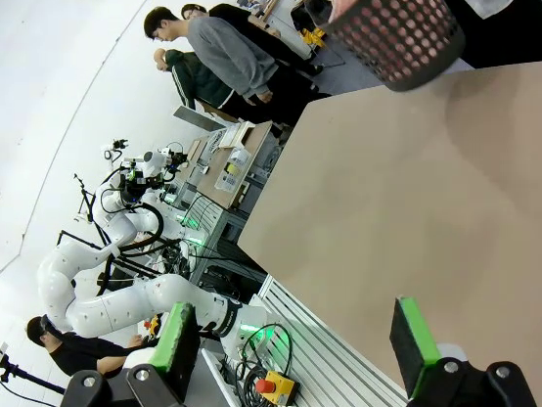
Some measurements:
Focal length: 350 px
(1) Hey, which is nearer the camera, the point at (294, 182) or the point at (537, 123)?
Solution: the point at (537, 123)
(2) Hey, which is nearer the camera, the point at (396, 222) or the point at (269, 308)?
Solution: the point at (396, 222)
(3) Hey, which is nearer the camera, the point at (219, 156) or the point at (102, 84)?
Solution: the point at (219, 156)
(4) Looking at this photo, what's the depth of the point at (519, 293)?
Solution: around 14.4 in
(5) what is distance between the point at (396, 222) and the point at (102, 84)
Solution: around 148.0 in
